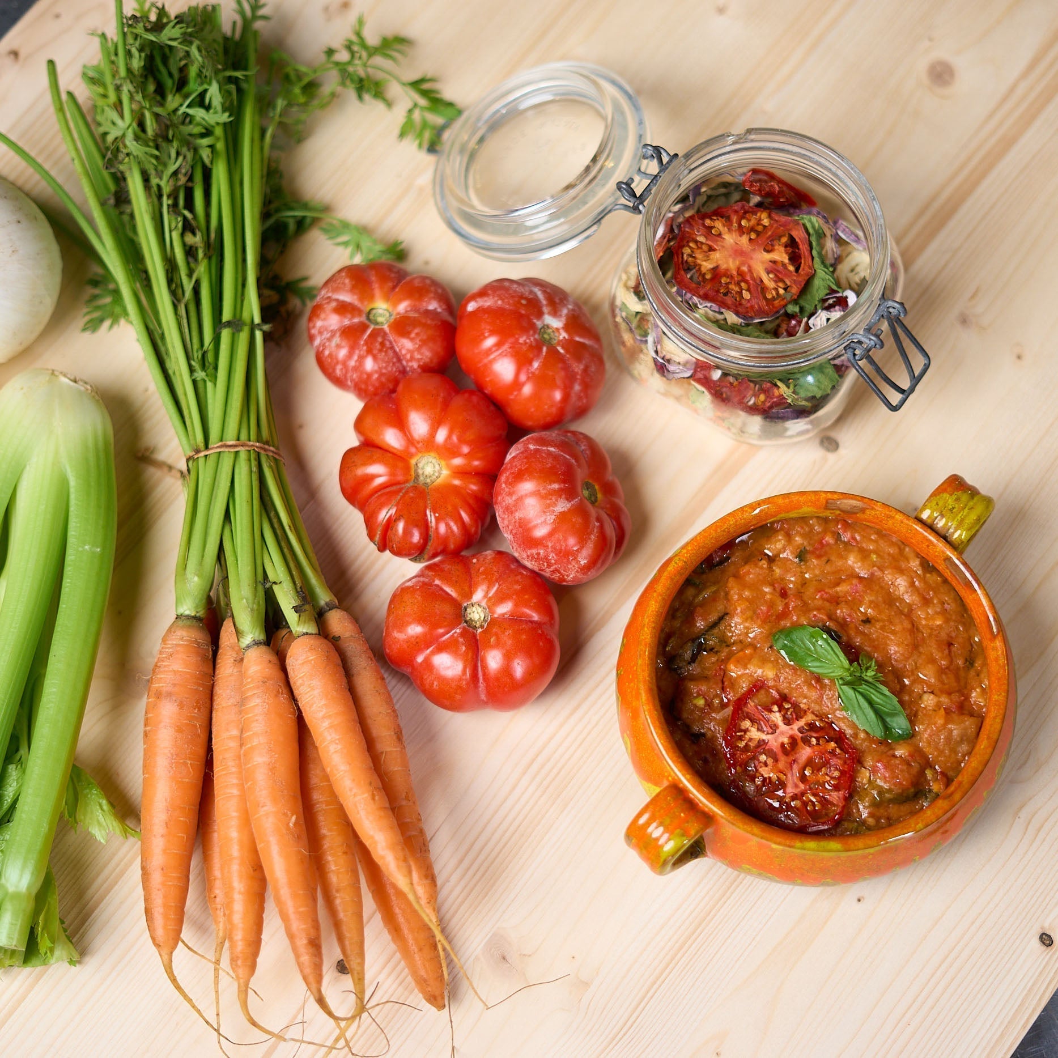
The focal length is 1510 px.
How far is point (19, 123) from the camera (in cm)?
69.3
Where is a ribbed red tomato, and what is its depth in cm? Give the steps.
Pixel: (425, 466)
Endpoints: (400, 556), (449, 379)
Span in pixels = √((449 - 400)² + (556 - 379)²) = 184 px
True span ≈ 7.8 cm
Distance from the camera = focal length × true span / span in pixels = 1510 × 7.8 / 184 = 64.0 cm
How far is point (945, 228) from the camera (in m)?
0.671
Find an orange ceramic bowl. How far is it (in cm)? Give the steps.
Pixel: (740, 834)
Endpoints: (652, 869), (991, 504)
Span in pixels = √((991 - 652)² + (869 - 504)²) = 498 px
True span ≈ 18.6 cm
Distance from the camera = focal length × true span / span in pixels = 1510 × 18.6 / 498 = 56.4 cm
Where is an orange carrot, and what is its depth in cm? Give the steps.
Pixel: (235, 818)
Endpoints: (225, 621), (251, 1021)
Span in pixels = √((251 - 225)² + (1021 - 621)²) = 401 px
True span ≈ 16.3 cm
Distance from the camera = focal length × true span / span in pixels = 1510 × 16.3 / 401 = 61.4 cm
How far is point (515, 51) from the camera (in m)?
0.696
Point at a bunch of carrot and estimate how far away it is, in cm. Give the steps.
Pixel: (285, 800)
Endpoints: (205, 625), (361, 1010)
Span in pixels = √((361 - 205)² + (1010 - 625)²) = 415 px
True span ≈ 16.8 cm
Distance from the camera = focal length × true span / span in pixels = 1510 × 16.8 / 415 = 61.1 cm
